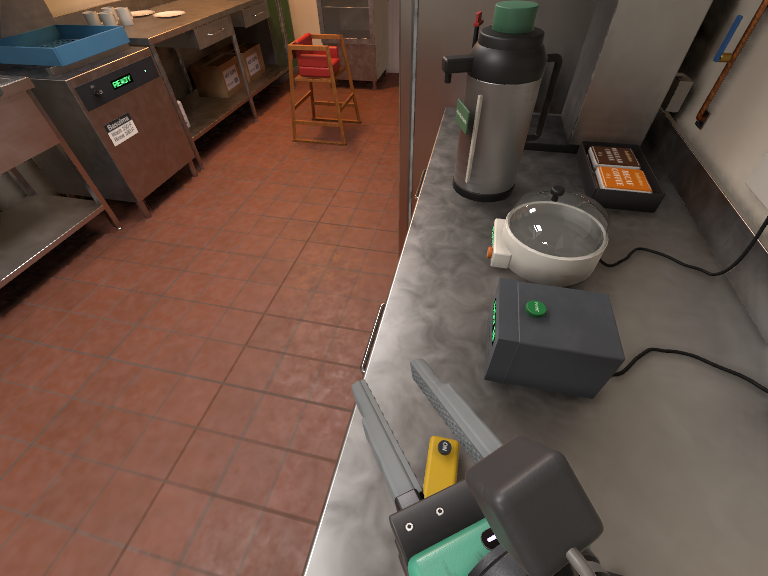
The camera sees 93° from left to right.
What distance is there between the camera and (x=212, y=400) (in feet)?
5.026

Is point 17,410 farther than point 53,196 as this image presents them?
No

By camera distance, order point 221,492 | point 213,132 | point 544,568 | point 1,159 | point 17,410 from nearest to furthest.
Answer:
point 544,568
point 221,492
point 17,410
point 1,159
point 213,132

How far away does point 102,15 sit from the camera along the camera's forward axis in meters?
2.336

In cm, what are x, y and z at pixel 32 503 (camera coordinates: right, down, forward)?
(-123.8, 75.9, 127.9)

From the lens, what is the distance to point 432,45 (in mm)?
1276

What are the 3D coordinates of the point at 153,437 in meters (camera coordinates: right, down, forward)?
(-0.908, 0.589, 1.430)

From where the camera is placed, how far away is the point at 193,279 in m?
2.044

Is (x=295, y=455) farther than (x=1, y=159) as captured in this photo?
No

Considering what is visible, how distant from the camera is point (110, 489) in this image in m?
1.303

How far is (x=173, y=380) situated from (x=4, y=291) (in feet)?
4.294

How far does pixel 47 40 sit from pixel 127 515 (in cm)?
270.9

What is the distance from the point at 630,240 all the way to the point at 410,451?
2.200 feet

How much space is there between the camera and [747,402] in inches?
21.05

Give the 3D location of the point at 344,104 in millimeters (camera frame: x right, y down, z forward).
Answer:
(-335, -1555, 3076)

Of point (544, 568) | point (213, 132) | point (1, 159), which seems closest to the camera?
point (544, 568)

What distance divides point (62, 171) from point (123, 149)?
0.489 metres

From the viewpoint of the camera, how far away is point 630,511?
443mm

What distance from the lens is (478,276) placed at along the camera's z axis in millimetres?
731

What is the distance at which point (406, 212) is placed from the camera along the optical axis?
70.98 inches

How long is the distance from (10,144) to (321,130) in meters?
2.188

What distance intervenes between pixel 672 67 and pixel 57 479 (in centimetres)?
230.9

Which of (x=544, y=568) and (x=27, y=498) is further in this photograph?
(x=27, y=498)
